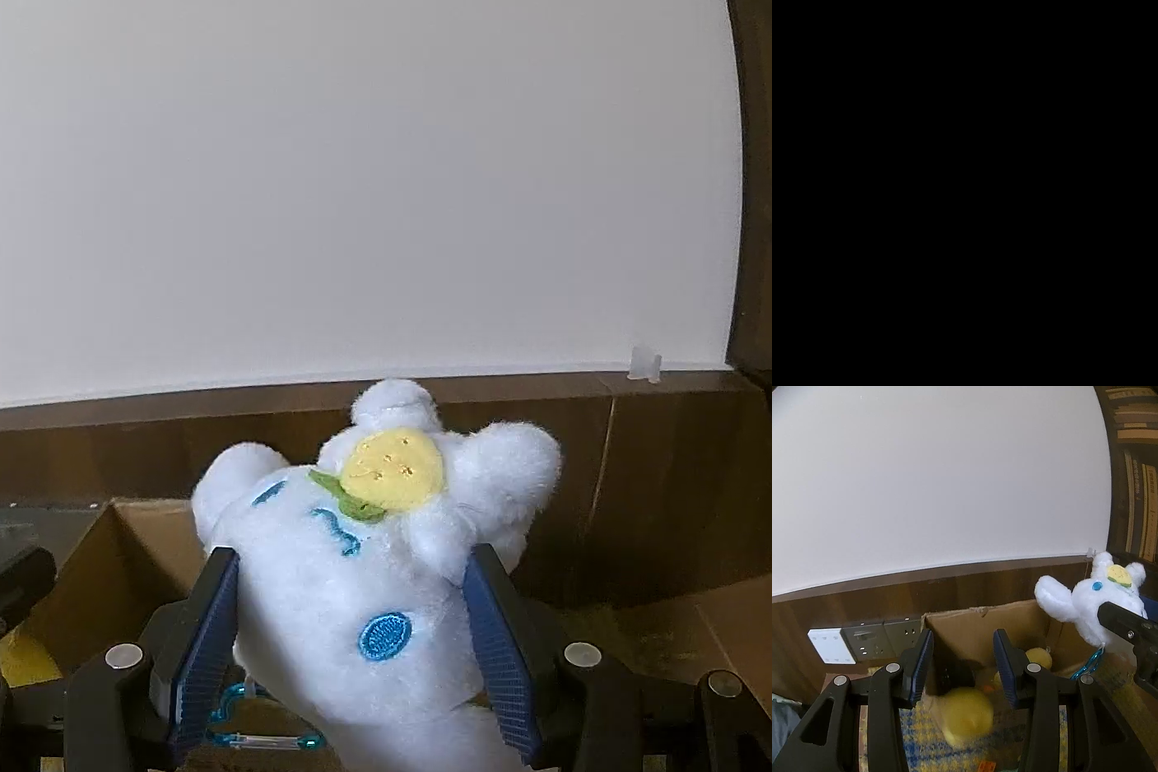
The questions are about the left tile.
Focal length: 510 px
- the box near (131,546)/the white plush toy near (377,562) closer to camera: The white plush toy.
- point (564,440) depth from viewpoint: 32.1 cm.
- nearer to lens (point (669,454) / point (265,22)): Point (265,22).
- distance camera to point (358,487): 11.7 cm.
